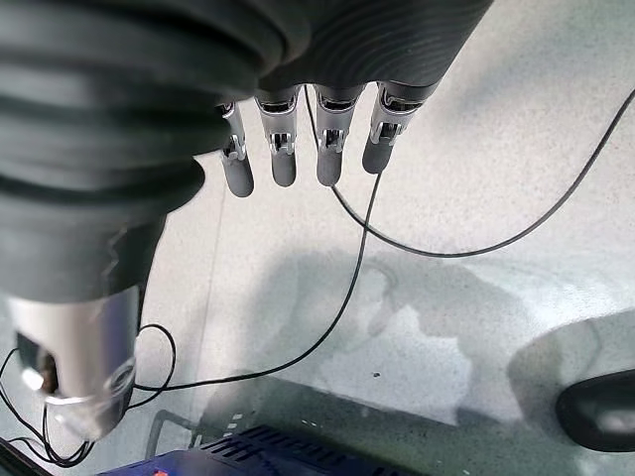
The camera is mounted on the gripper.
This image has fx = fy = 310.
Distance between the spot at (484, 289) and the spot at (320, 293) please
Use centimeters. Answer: 22.9
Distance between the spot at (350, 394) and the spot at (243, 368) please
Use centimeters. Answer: 18.9
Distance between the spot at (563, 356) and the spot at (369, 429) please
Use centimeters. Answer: 25.2
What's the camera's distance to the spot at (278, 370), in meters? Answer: 0.510
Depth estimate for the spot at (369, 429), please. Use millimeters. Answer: 430
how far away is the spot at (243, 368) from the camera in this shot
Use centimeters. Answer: 53.7
